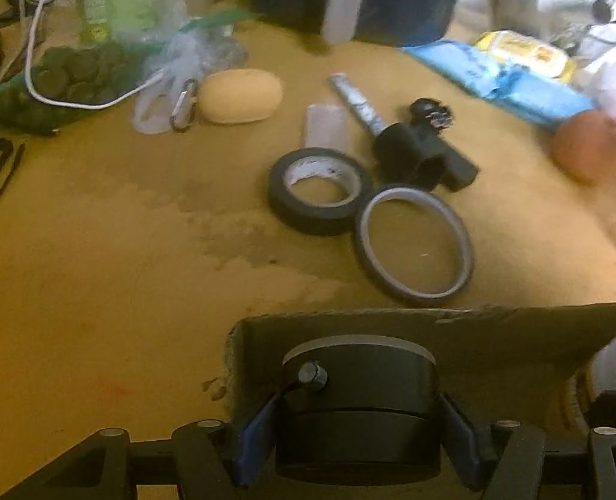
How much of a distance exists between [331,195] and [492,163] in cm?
16.3

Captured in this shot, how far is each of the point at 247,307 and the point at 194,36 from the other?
11.40 inches

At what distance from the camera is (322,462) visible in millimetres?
111

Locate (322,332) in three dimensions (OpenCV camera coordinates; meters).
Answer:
(0.006, 0.033, 0.178)

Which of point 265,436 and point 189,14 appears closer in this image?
point 265,436

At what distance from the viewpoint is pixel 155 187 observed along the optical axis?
0.308 m

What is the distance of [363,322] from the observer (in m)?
0.179

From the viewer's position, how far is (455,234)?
0.294m

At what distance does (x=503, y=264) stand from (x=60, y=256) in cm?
30.9

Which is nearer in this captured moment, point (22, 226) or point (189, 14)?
point (22, 226)

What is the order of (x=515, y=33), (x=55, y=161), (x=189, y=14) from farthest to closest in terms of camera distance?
(x=515, y=33)
(x=189, y=14)
(x=55, y=161)

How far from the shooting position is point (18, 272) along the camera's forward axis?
0.834 ft

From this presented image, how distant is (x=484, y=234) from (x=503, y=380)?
121 millimetres

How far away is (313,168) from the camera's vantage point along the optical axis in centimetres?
32.4

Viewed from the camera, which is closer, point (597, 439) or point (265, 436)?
point (597, 439)

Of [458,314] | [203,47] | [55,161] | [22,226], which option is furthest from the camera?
[203,47]

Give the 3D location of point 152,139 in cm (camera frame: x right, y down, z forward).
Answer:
(-12.8, -9.2, 34.1)

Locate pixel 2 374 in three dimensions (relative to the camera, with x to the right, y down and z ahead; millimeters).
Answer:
(-185, 66, 212)

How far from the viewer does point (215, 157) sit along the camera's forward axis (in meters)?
0.333

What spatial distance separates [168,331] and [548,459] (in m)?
0.211

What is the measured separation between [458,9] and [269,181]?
1.829 ft

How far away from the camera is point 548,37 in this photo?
1.552ft

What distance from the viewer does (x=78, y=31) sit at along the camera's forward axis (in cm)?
47.2
